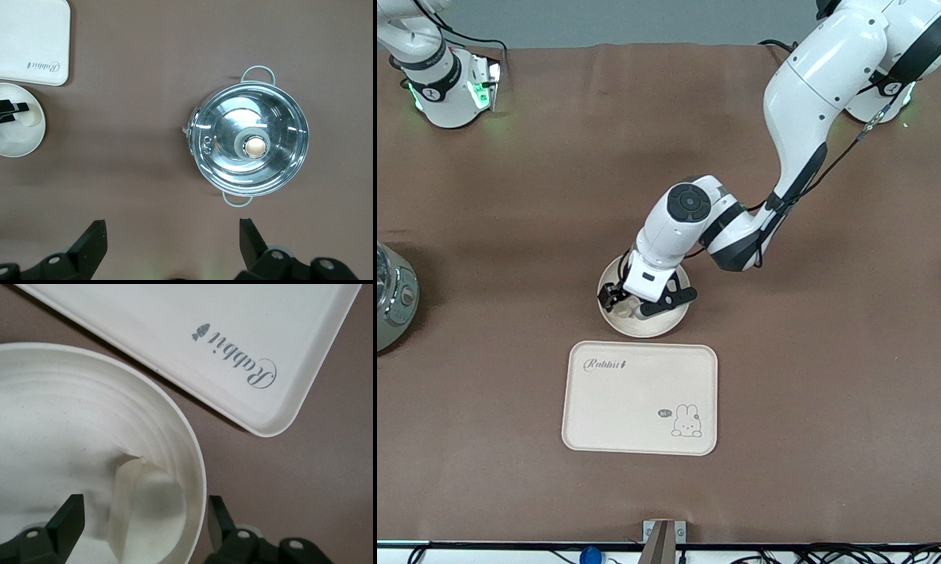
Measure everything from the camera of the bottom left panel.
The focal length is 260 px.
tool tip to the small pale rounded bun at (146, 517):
1.8 centimeters
